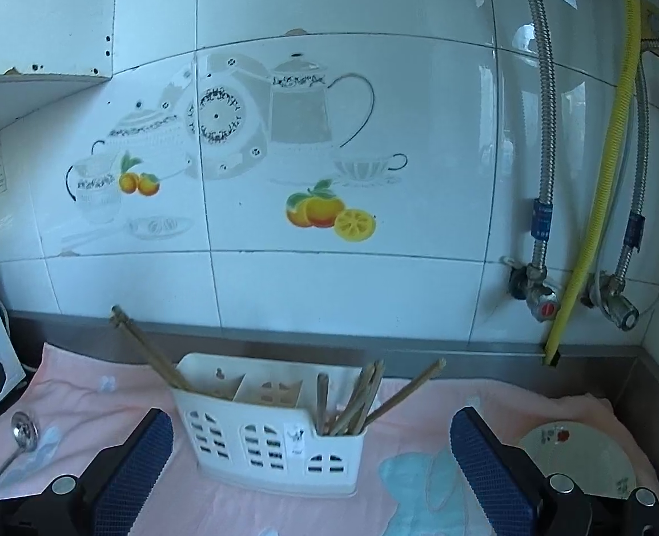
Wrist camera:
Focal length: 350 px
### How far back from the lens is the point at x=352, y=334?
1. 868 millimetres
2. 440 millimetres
2

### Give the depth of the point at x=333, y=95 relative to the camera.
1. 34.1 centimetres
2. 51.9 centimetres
1

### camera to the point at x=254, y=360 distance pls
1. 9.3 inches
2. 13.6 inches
2

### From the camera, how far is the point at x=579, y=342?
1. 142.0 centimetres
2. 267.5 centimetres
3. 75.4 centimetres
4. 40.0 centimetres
4

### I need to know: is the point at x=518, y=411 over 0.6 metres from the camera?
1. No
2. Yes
1

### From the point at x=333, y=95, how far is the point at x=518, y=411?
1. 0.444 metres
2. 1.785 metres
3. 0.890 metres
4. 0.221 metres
1

